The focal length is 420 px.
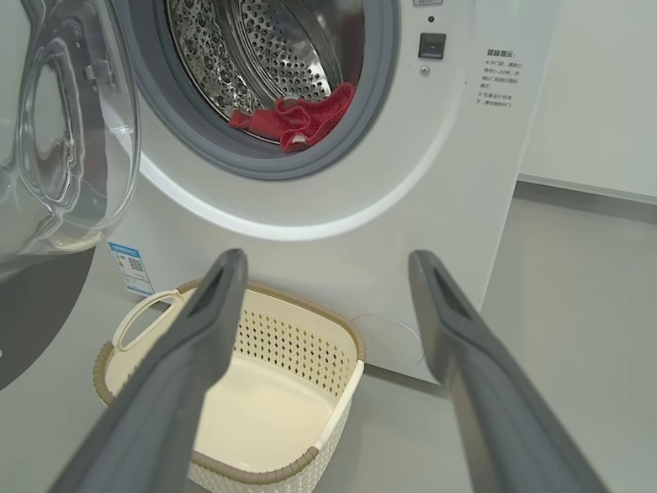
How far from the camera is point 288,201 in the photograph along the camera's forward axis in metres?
0.497

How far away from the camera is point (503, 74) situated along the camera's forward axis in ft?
1.070

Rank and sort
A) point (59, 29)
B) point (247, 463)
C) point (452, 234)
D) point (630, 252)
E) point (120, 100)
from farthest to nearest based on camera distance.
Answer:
point (630, 252), point (247, 463), point (452, 234), point (120, 100), point (59, 29)

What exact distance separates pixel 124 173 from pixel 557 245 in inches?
33.22

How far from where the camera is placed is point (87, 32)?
28.9 centimetres

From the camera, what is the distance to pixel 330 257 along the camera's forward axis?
19.72 inches

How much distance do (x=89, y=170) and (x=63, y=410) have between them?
43.6 cm

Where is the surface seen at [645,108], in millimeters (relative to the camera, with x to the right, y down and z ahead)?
(624, -270, 808)

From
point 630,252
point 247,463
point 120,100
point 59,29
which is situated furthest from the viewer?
point 630,252

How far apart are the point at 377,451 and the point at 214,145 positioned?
0.427m

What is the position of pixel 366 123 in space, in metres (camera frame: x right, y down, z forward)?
(0.037, -0.121, 0.402)

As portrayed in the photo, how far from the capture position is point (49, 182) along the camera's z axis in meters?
0.241

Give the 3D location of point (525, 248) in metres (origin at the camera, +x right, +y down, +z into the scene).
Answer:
(0.403, 0.003, 0.866)

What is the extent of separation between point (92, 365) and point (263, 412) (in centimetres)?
27.9

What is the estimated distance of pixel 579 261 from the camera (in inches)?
32.67

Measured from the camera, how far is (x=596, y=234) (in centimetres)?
90.0

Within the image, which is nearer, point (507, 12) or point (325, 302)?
point (507, 12)

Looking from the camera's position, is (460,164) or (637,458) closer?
(460,164)

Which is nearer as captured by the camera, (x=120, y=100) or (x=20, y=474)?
(x=120, y=100)

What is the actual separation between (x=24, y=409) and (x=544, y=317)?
804 millimetres

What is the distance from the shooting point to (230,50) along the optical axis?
0.676 meters

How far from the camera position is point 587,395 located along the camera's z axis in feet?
1.957

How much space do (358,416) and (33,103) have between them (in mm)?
501
